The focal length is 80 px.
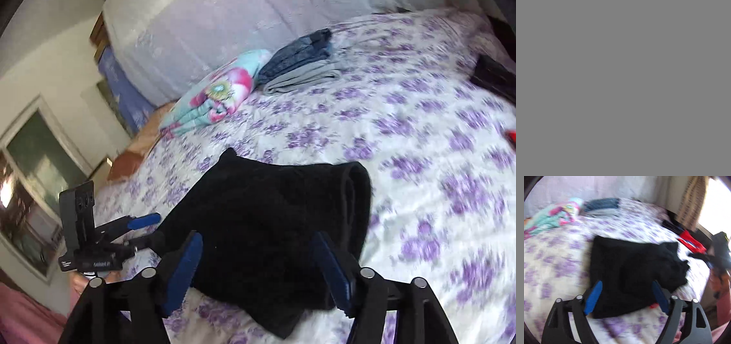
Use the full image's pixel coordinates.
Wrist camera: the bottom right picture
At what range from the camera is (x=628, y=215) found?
59.5 cm

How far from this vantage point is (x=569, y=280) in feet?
0.44

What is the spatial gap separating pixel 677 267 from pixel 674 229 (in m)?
0.56

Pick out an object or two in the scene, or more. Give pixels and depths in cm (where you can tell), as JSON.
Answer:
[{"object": "bed", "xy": [556, 260]}, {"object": "black pants", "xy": [634, 274], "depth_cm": 18.1}]

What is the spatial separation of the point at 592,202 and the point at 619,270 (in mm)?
514

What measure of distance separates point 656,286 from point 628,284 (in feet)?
0.26

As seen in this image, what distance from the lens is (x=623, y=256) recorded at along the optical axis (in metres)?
0.21

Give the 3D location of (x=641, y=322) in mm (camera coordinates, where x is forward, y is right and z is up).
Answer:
(116, 28, -117)

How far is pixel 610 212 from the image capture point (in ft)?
1.56

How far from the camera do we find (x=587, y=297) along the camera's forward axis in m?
0.07

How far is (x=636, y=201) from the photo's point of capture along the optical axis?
679 mm

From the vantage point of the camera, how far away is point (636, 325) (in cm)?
11.1

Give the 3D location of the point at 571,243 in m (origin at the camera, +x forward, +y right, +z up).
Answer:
(0.210, -0.180, 0.058)

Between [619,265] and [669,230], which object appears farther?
[669,230]

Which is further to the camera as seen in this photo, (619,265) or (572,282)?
(619,265)

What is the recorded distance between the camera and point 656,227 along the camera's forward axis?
55.3 cm

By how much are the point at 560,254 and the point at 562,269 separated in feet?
0.19

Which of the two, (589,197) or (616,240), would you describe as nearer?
(616,240)
